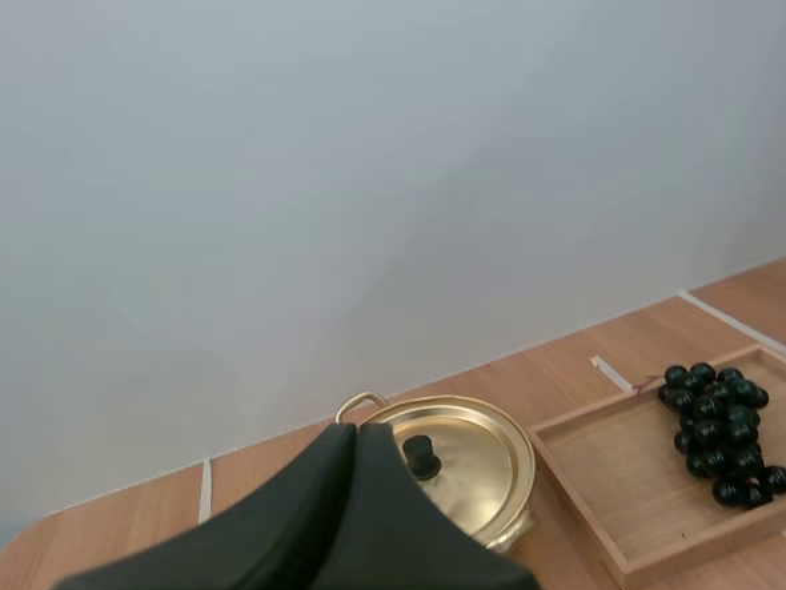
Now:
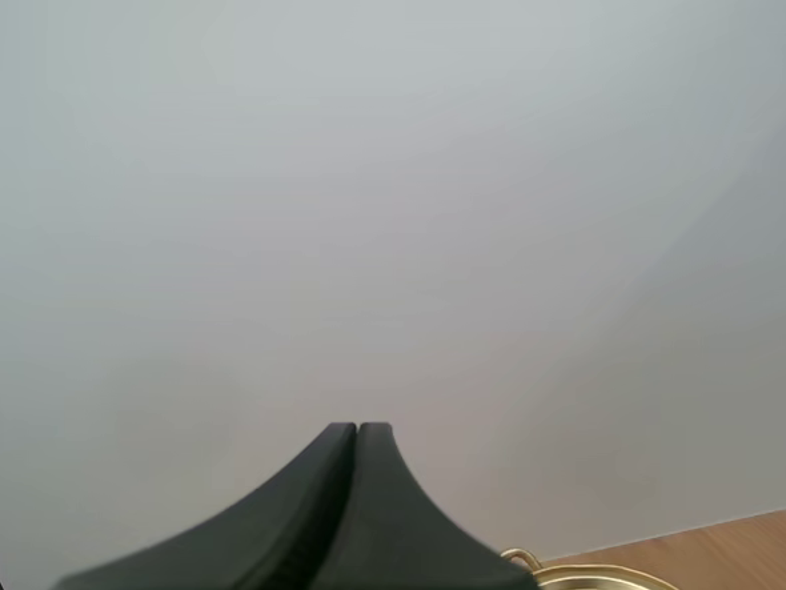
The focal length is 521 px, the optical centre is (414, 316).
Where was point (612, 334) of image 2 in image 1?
[446, 187]
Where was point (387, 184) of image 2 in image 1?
[192, 20]
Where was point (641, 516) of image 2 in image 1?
[474, 347]
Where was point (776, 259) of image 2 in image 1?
[592, 109]
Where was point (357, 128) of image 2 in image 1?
out of view
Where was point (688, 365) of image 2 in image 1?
[514, 213]
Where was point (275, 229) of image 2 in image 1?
[56, 77]
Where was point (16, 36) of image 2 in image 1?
out of view
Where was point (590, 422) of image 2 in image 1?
[429, 272]
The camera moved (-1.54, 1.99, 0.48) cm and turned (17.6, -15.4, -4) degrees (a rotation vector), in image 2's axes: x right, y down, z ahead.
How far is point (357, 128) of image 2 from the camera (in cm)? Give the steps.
Match in image 1: out of view, so can't triangulate
Depth: about 46.1 cm
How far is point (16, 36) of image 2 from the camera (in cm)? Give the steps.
Match in image 1: out of view, so can't triangulate
Depth: about 44.6 cm
